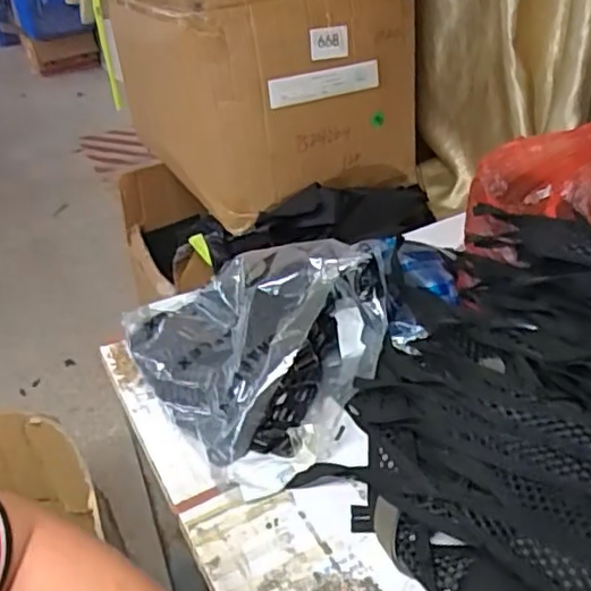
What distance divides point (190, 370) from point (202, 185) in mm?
674

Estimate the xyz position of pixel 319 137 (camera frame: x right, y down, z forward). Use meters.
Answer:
(0.041, -0.272, 1.150)

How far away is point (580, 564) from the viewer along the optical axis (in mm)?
457

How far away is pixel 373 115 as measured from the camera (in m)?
1.176

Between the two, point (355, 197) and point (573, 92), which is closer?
point (573, 92)

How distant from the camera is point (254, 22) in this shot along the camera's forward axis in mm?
1045

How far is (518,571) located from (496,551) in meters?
0.019

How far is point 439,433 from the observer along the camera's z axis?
56.2cm

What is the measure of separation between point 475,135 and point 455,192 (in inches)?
5.44

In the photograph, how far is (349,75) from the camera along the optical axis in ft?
3.787

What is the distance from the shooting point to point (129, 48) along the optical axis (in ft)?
4.410

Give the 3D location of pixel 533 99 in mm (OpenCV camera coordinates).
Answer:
(414, -341, 1145)

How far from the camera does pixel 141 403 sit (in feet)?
2.319

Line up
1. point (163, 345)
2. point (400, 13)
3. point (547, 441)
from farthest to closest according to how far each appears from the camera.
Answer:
1. point (400, 13)
2. point (163, 345)
3. point (547, 441)

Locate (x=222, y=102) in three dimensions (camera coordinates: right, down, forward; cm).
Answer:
(-11.8, -31.3, 108.0)

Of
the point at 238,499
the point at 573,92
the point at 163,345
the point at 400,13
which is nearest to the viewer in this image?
the point at 238,499

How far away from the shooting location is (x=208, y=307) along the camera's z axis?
0.766m

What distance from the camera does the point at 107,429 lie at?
166.5 centimetres

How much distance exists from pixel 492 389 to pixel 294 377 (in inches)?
8.16

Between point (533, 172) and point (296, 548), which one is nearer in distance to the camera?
point (296, 548)

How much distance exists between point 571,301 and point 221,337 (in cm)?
33.6

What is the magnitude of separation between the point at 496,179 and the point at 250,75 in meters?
0.493

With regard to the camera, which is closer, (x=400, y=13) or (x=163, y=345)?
(x=163, y=345)
